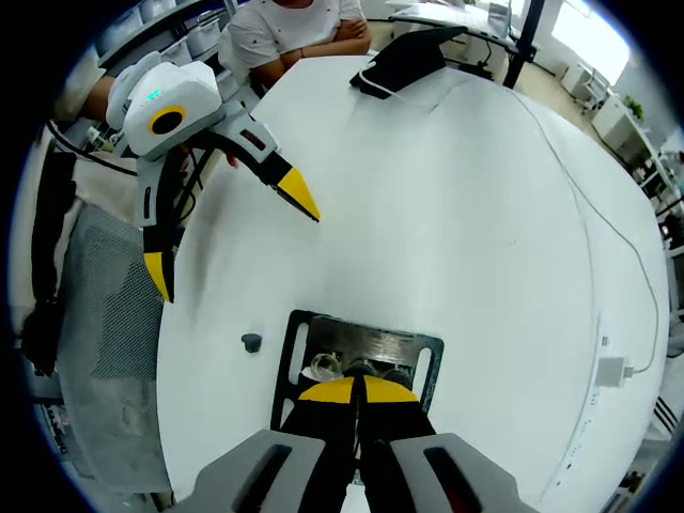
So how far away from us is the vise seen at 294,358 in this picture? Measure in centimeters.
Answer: I'd say 19 centimeters.
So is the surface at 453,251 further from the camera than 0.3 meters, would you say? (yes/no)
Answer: No.
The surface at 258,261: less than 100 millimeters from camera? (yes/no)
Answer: No.
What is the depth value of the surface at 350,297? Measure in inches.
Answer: The depth is 8 inches.
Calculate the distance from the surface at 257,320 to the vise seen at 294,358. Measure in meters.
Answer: Roughly 0.05 meters.
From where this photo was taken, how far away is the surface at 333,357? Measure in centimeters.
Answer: I'd estimate 14 centimeters.
